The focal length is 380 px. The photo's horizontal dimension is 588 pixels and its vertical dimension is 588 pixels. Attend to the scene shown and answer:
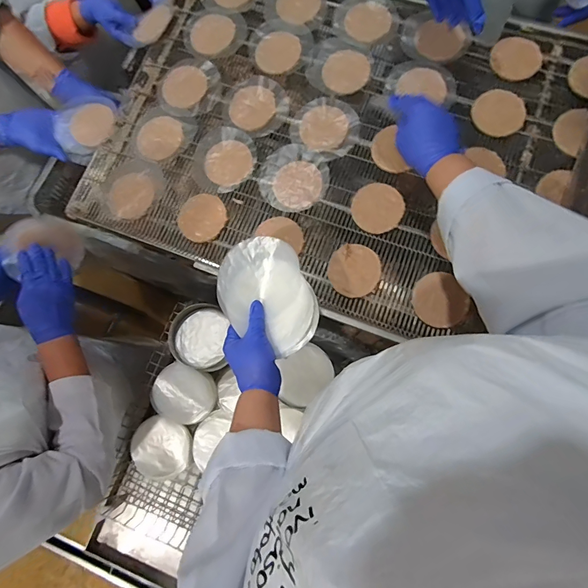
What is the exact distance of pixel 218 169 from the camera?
2.173ft

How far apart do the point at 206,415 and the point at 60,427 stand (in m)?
0.332

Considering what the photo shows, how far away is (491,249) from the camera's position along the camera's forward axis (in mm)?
407

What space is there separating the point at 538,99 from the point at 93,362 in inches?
39.62

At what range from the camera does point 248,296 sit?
0.538 m

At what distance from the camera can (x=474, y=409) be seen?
201mm

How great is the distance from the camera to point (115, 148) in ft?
2.325

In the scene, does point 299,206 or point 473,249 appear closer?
point 473,249

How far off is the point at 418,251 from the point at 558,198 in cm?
23.3

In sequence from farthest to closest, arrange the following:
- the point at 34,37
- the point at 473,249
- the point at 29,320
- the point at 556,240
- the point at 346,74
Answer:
1. the point at 34,37
2. the point at 346,74
3. the point at 29,320
4. the point at 473,249
5. the point at 556,240

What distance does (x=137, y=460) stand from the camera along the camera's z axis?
2.793ft

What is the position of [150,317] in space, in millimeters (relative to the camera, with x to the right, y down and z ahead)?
(-649, 108, 1696)

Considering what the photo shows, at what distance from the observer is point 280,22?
2.322ft

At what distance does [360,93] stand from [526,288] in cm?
48.5

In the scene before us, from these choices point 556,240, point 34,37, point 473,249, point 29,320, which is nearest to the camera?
point 556,240

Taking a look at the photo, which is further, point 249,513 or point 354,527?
point 249,513

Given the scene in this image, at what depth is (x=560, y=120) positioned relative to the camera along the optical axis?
627 millimetres

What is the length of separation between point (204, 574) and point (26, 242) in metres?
0.648

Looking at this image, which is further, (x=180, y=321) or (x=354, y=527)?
(x=180, y=321)

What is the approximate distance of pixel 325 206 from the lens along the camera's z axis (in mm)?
634

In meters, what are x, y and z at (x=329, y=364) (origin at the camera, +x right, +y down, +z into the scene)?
(0.078, 0.153, 0.818)

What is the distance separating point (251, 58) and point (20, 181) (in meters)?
0.686

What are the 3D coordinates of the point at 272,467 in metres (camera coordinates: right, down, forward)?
(-0.023, 0.187, 0.404)
